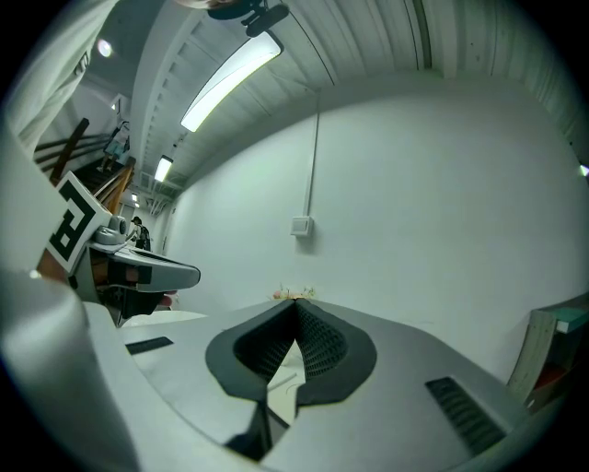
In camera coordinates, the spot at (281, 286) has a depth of 63 cm.
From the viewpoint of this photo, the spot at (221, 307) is 85 cm away.
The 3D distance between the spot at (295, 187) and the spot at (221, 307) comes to 94 cm.
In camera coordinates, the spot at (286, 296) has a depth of 48 cm.
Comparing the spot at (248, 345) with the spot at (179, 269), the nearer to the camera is the spot at (248, 345).
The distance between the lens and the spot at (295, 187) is 74 cm.
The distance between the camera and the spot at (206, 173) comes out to 185 cm.
